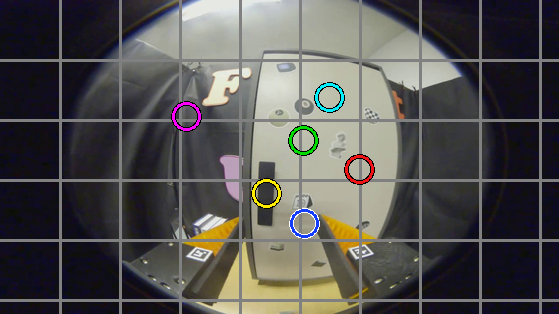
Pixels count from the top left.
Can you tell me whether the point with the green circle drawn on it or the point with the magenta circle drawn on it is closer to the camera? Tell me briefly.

the point with the green circle drawn on it

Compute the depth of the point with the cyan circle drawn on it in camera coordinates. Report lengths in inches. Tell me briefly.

Depth: 11 inches.

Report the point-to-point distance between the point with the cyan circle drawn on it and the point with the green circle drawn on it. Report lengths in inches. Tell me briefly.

~5 inches

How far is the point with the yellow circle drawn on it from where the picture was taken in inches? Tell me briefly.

It's roughly 11 inches from the lens.

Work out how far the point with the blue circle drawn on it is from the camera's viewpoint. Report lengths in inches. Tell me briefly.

Looks like 11 inches.

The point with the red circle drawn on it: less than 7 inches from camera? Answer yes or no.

no

